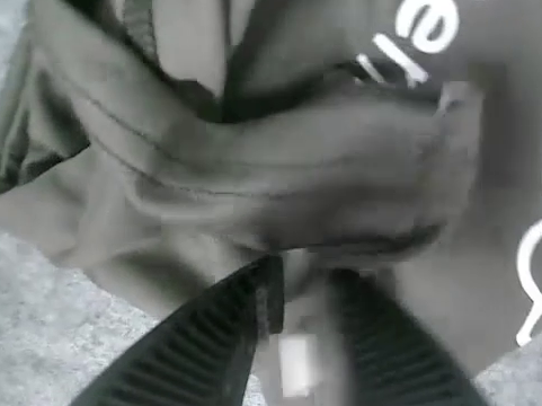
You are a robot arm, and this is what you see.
<question>Give me the range from the camera to the point at (248, 171).</question>
<answer>11.9 cm.</answer>
<question>Tell me whether the point at (159, 23) is closer to the camera than the point at (183, 391).</question>
<answer>No.</answer>
<question>Can you measure the point at (0, 37) to the point at (159, 23)?</question>
<answer>5.4 cm.</answer>
<question>I'm trying to tell which is farther from the camera, the point at (89, 197) or the point at (307, 125).</question>
<answer>The point at (89, 197).</answer>
